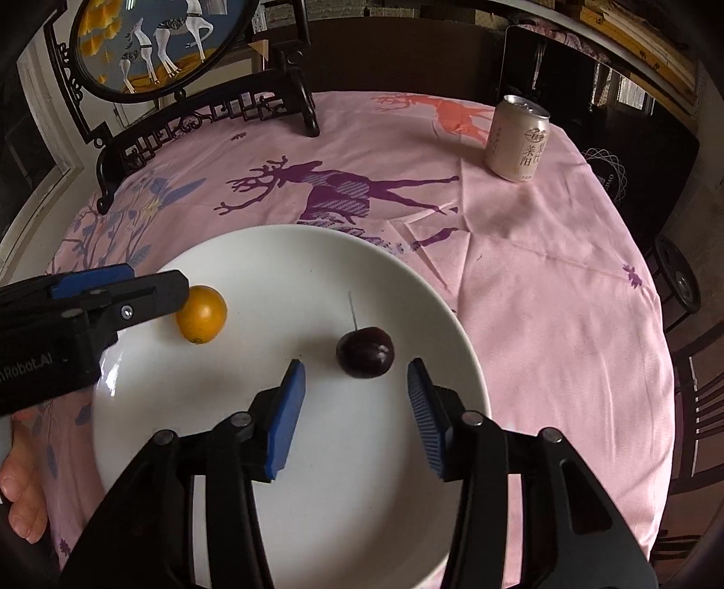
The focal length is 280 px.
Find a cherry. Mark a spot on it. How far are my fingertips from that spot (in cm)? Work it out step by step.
Where the fingertips would meet: at (360, 372), depth ≈ 12.9 cm
Cherry: at (365, 352), depth ≈ 13.9 cm
Forward = object depth − fingertip depth = 13.9 − 12.9 = 1.0 cm
Right of the fingertips ≈ 0.3 cm
Down from the fingertips ≈ -0.8 cm
Straight-line distance = √(forward² + right² + down²) = √(1.0² + 0.3² + (-0.8)²) = 1.3 cm
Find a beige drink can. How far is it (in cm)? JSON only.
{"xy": [517, 137], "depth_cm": 21.3}
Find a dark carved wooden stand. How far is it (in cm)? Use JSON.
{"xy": [203, 113], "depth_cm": 31.2}
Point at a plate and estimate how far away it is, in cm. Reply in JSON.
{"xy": [316, 498], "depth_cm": 12.2}
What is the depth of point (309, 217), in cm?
22.6
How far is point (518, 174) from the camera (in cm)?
24.5
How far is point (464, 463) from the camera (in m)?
0.065
